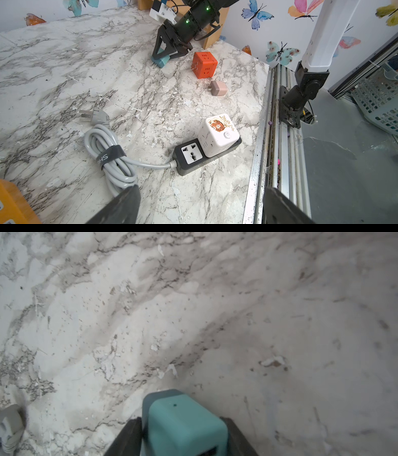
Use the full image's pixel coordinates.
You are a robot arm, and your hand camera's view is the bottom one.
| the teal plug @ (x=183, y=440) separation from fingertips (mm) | 31 |
